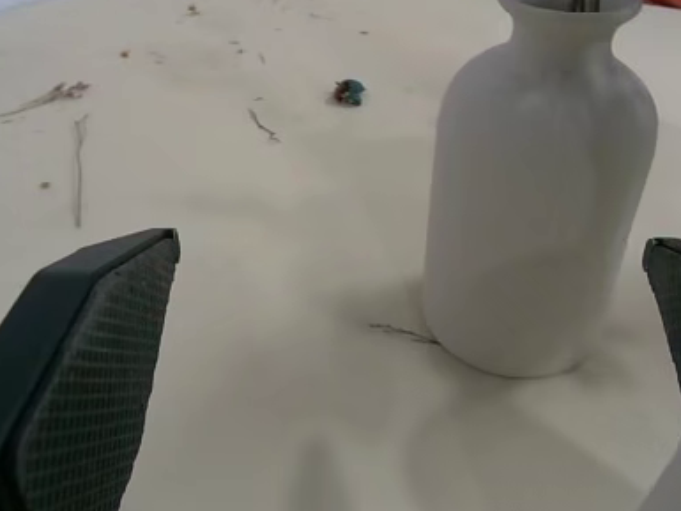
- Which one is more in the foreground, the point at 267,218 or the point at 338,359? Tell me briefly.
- Pretty sure it's the point at 338,359.
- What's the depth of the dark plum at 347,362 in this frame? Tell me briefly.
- I can't spot any dark plum.
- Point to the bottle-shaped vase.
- 538,200
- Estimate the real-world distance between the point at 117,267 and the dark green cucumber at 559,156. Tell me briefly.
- I can't see the dark green cucumber here.
